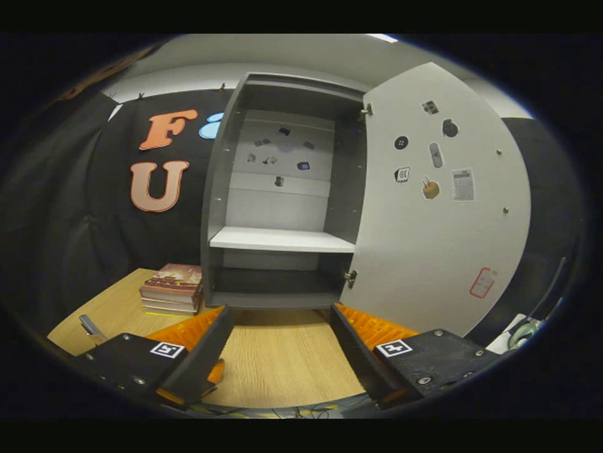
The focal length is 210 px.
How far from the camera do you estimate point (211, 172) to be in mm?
386

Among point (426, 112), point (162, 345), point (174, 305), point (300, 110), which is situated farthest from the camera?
point (300, 110)

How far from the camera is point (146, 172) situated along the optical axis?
746 millimetres

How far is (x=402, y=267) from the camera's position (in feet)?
1.16

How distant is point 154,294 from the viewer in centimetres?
46.4

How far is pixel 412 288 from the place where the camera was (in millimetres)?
315

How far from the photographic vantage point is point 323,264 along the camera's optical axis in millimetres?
822

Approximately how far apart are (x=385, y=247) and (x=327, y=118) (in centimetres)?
67.2

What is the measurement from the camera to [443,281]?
0.807 ft

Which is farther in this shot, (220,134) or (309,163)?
(309,163)

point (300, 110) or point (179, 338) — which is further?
point (300, 110)

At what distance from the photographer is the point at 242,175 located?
2.354 feet

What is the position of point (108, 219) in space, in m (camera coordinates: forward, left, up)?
(0.692, 1.023, 0.055)

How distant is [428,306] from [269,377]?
381 millimetres

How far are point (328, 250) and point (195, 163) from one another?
2.529ft

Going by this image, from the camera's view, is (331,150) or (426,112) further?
(331,150)

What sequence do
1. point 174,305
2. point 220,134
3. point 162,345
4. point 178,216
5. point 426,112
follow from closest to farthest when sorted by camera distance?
point 162,345, point 426,112, point 220,134, point 174,305, point 178,216

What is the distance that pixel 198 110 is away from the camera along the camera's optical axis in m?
0.78

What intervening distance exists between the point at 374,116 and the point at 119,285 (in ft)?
3.63

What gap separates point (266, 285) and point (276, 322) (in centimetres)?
15.8

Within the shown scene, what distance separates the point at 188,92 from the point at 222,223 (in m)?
0.94

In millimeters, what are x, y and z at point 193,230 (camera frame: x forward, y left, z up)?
(876, 528, -20)

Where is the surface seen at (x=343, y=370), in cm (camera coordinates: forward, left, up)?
(37.2, -12.1, -40.5)
